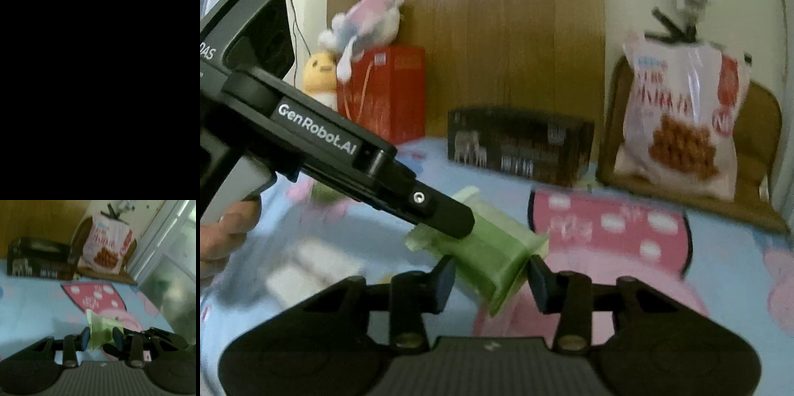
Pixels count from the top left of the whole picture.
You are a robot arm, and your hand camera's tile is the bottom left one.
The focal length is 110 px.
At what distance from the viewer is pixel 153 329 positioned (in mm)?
193

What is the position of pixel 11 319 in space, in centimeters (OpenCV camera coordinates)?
(-15.8, 3.6, 15.9)

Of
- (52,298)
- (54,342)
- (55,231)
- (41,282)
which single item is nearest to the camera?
(54,342)

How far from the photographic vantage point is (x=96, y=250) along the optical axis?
0.412 m

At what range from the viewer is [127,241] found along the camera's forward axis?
446 millimetres

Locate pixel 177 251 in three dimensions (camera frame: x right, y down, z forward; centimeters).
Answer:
(41.9, -25.9, 45.5)

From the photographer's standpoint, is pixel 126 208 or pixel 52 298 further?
pixel 126 208

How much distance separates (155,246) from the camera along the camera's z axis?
584 mm

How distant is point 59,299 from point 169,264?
57.9 centimetres

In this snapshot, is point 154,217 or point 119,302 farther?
point 154,217

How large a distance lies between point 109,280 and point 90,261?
0.355 ft

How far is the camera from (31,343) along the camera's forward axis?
149 millimetres

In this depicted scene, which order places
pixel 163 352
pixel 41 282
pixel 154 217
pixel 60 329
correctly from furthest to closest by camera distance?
pixel 154 217
pixel 41 282
pixel 60 329
pixel 163 352

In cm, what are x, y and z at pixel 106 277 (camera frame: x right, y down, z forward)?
(3.3, -8.3, 44.6)

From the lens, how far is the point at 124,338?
0.336 ft

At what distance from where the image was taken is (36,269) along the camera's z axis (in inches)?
10.16

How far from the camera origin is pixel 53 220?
1.000 ft

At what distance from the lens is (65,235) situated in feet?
1.256

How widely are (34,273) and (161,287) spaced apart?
62.1 centimetres

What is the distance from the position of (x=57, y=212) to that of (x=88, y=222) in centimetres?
14.0

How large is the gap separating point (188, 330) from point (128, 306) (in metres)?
0.401

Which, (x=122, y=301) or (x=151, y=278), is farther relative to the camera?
(x=151, y=278)

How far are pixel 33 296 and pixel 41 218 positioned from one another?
28.2 cm
